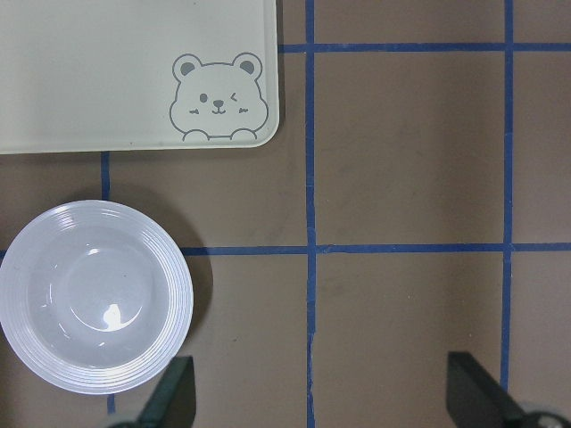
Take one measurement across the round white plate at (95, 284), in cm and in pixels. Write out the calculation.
Physical span ≈ 22.3 cm
Edges: (96, 201), (96, 393)
Span in the image = 393 - 201 = 192 px
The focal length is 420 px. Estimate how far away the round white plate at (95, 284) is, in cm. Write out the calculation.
Depth = focal length · physical span / span in the image = 420 · 22.3 / 192 = 48.8 cm
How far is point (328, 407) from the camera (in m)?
0.508
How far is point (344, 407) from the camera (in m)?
0.508
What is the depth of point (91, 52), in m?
0.485
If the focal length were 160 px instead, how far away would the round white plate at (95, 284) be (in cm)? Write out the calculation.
Depth = focal length · physical span / span in the image = 160 · 22.3 / 192 = 18.6 cm
